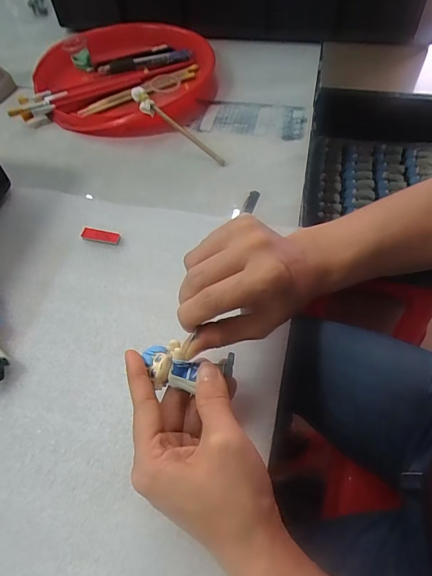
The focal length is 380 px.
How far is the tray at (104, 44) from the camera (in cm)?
53.0
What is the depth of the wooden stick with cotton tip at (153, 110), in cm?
44.7
